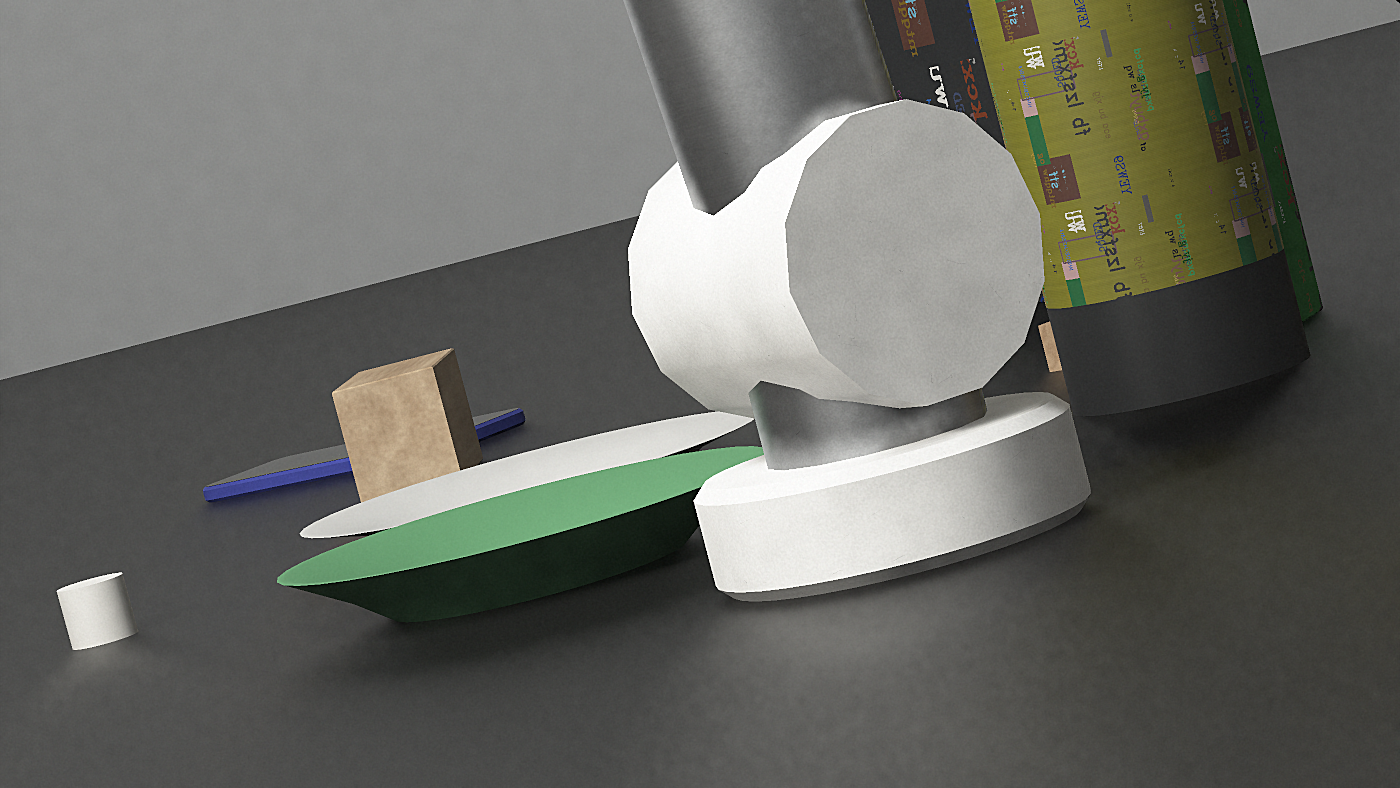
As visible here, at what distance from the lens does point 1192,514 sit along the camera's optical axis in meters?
1.227

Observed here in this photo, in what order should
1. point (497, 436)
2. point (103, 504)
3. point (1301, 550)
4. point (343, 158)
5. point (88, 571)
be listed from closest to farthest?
point (1301, 550) < point (88, 571) < point (497, 436) < point (103, 504) < point (343, 158)

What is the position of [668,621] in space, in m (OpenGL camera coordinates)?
(-0.009, -0.068, -1.289)

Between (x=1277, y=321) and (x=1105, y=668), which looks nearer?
(x=1105, y=668)

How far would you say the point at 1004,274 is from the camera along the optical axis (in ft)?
4.176

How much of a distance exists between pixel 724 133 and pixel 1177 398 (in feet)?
0.994

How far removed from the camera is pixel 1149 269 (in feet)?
4.942

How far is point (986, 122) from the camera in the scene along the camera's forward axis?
2.052 m

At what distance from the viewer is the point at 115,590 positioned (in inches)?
64.35

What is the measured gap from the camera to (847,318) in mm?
1246

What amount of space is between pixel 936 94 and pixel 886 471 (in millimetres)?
854

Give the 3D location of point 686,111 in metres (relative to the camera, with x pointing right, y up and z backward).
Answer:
(-0.004, 0.084, -1.274)

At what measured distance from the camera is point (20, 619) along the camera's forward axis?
1812 mm

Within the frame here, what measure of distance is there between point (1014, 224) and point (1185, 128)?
24.5 cm

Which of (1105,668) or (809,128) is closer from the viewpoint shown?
(1105,668)

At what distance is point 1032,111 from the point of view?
4.975 ft

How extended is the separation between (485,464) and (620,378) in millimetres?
480
